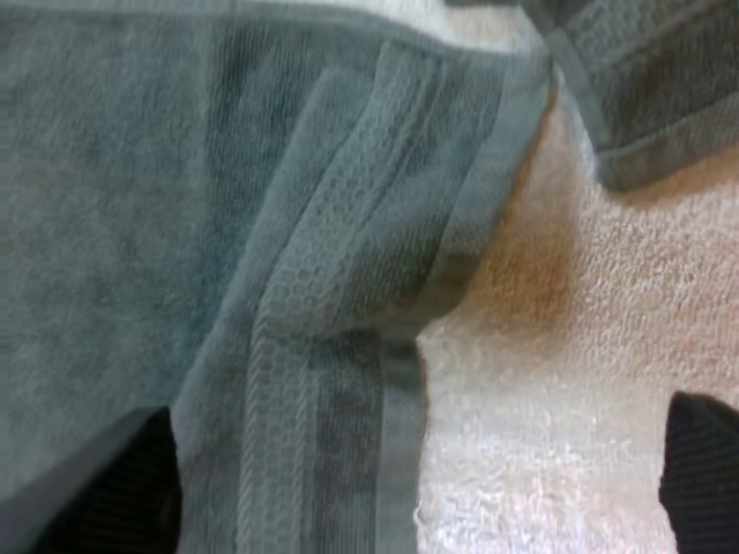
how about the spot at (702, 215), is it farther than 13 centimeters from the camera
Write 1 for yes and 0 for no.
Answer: 1
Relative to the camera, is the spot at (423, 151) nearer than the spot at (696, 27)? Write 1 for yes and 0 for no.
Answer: 0
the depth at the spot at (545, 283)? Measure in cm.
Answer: 29.0
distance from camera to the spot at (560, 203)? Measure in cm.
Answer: 28.9
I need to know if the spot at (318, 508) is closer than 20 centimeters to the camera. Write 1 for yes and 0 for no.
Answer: 0
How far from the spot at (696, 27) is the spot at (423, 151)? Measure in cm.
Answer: 11.2
